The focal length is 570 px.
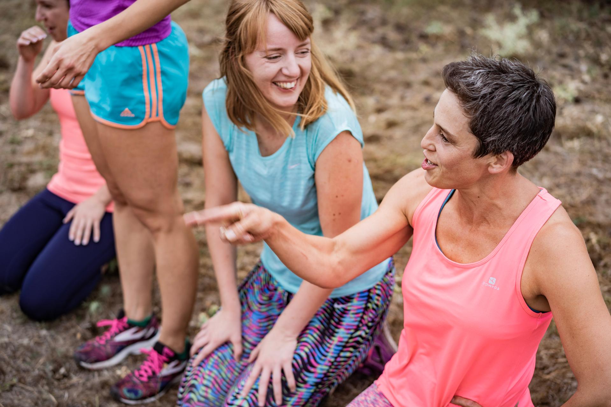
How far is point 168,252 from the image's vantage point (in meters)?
2.33

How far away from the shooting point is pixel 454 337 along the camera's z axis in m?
1.53

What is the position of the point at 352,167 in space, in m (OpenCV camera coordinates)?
(0.16, -0.12, 1.91)

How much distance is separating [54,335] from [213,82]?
4.93 ft

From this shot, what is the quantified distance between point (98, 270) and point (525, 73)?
227cm

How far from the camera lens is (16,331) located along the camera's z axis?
272 cm

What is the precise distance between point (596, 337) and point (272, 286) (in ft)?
4.09

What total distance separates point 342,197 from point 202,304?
129cm

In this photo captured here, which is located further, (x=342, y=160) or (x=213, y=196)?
(x=213, y=196)

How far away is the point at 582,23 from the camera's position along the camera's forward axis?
5.00 m

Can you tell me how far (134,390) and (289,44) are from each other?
60.6 inches

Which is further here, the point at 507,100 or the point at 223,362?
the point at 223,362

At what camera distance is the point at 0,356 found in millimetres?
2570

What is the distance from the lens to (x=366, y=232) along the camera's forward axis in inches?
65.9

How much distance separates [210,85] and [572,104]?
3.00 m

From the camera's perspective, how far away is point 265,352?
2.02 metres

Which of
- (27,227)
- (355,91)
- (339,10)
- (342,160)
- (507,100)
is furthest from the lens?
(339,10)

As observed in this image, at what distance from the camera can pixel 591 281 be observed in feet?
4.31

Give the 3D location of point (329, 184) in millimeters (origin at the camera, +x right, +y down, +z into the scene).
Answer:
(83, -63, 1920)

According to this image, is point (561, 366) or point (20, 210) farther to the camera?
point (20, 210)

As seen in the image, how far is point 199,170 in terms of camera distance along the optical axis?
3.93 metres

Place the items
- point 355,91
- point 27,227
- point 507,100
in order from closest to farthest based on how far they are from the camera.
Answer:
point 507,100 → point 27,227 → point 355,91

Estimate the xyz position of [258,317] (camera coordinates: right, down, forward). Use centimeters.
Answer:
(-19, 45, 226)
